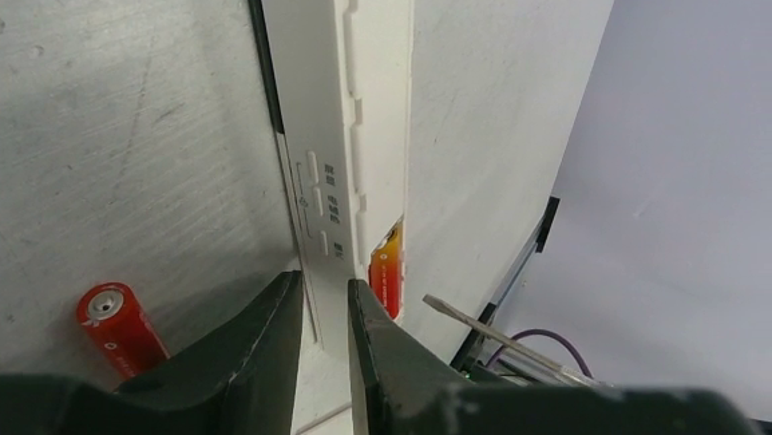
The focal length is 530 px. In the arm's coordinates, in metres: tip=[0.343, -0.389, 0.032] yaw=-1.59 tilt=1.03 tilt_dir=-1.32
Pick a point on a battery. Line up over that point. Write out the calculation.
Battery: at (110, 313)
Going straight down, the gripper lands at: (284, 269)
Gap right in the picture: about -0.056 m
Gap up in the picture: about 0.035 m (measured parallel to the ground, though from here the point appears below the landing spot)
Picture right, in the arm's axes = (cos(yaw), sin(yaw)) = (cos(-1.59), sin(-1.59)) = (-0.019, -1.000)
Picture up, in the arm's axes = (-sin(yaw), cos(yaw)) = (1.000, -0.019)
Move = gap right * picture right + gap up * picture up = -0.056 * (-0.019, -1.000) + 0.035 * (1.000, -0.019) = (0.036, 0.055) m
Goal = tip + move = (0.343, -0.389) + (0.036, 0.055) = (0.379, -0.334) m
Distance to move = sqrt(0.036^2 + 0.055^2) = 0.066 m
Lined up to begin with (within 0.02 m)? 0.066 >= 0.02, so no
